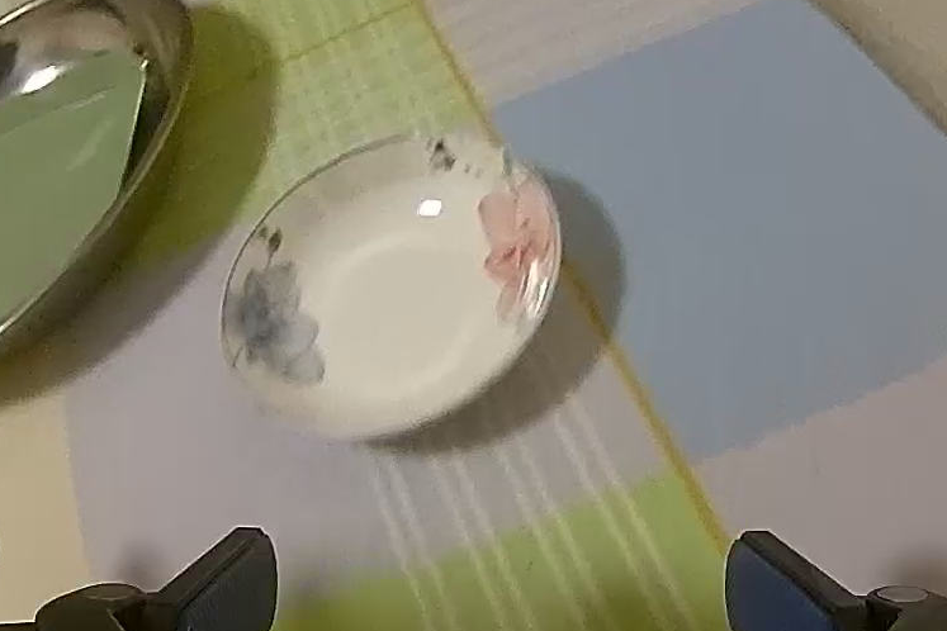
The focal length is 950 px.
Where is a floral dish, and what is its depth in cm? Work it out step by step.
Location: (396, 307)
Endpoints: (272, 407), (519, 160)
Size in the image = sqrt((519 - 272)^2 + (407 - 160)^2) = 349 px
Physical size: about 10.3 cm
Depth = focal length * physical size / size in the image = 950 * 10.3 / 349 = 28.0 cm
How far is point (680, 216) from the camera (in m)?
0.279
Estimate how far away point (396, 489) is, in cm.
25.8
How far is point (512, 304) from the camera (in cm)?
27.0
